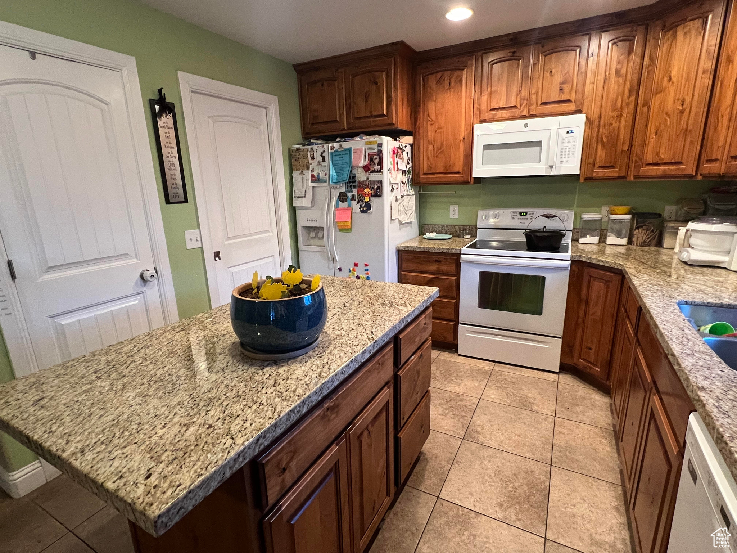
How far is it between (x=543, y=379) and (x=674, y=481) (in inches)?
65.8

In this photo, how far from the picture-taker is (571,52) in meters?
2.46

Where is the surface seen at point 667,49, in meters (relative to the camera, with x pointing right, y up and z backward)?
(1.76, 1.34, -2.19)

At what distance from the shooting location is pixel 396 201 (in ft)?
9.48

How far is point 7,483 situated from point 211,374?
170 centimetres

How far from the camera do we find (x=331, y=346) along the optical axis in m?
1.10

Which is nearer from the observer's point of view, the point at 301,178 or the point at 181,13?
the point at 181,13

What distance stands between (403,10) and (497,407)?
8.01ft

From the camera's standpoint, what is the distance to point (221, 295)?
8.44 feet

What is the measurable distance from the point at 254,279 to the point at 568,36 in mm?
2674

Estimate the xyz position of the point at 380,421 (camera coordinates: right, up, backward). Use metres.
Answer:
(0.04, -0.51, -1.30)

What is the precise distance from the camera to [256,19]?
221cm

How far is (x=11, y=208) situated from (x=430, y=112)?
265 cm

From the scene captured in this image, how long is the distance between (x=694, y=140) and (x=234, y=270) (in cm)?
300

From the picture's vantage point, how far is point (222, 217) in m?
2.53

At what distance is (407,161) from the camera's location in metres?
3.02

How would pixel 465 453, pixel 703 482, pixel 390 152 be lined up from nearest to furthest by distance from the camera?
pixel 703 482 < pixel 465 453 < pixel 390 152

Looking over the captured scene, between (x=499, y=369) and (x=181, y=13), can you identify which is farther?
(x=499, y=369)

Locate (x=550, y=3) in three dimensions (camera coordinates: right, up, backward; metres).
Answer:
(1.05, 1.58, -2.15)

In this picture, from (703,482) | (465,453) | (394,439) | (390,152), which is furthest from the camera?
(390,152)

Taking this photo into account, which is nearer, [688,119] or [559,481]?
[559,481]

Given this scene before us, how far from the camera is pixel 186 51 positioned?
2225 mm

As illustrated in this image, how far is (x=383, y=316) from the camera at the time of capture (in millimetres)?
1345
